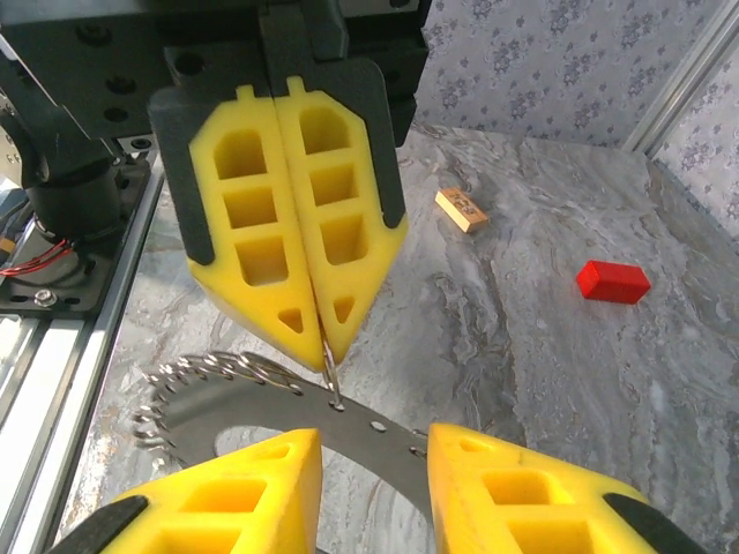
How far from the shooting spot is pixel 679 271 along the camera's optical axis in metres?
0.532

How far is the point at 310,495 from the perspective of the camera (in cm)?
8.1

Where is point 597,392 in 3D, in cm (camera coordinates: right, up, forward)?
(19.5, -9.9, 38.5)

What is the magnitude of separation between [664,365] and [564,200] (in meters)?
0.249

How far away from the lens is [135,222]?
414 mm

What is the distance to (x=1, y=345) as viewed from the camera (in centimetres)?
31.1

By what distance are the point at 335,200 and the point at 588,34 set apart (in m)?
0.692

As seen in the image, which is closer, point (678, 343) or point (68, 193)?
point (68, 193)

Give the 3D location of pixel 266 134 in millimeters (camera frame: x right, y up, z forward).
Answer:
(-23, 31, 98)

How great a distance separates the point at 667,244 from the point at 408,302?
38.3cm

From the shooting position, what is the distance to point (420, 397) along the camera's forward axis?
0.350m

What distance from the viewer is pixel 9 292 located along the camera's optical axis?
13.08 inches

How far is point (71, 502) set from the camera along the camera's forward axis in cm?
25.8

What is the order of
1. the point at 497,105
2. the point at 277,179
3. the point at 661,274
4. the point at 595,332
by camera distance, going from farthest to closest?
the point at 497,105 → the point at 661,274 → the point at 595,332 → the point at 277,179

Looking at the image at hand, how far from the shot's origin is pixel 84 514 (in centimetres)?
25.5

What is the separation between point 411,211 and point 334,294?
41.5 centimetres
